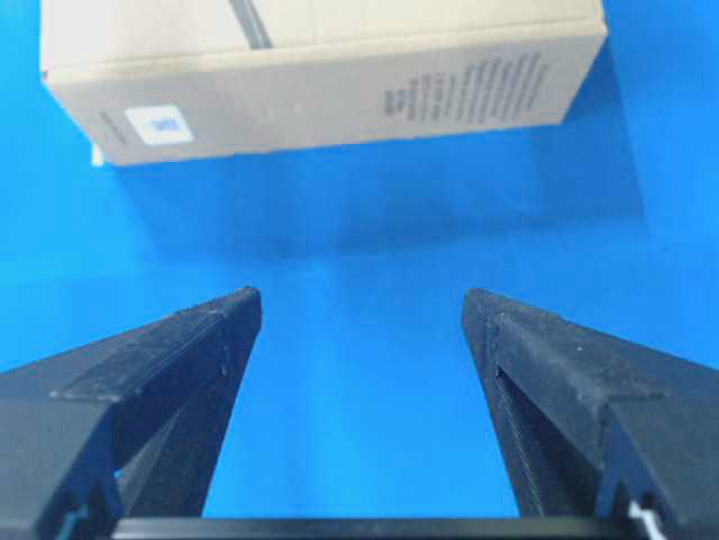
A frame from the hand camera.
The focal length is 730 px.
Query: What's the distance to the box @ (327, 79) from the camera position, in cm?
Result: approximately 28.1 cm
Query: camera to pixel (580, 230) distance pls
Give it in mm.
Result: approximately 317 mm
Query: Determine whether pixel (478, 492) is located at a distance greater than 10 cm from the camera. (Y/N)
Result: Y
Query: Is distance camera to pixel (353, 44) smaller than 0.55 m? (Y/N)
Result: Y
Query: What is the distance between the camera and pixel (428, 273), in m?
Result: approximately 0.314 m
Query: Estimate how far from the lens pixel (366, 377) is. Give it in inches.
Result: approximately 11.9 in
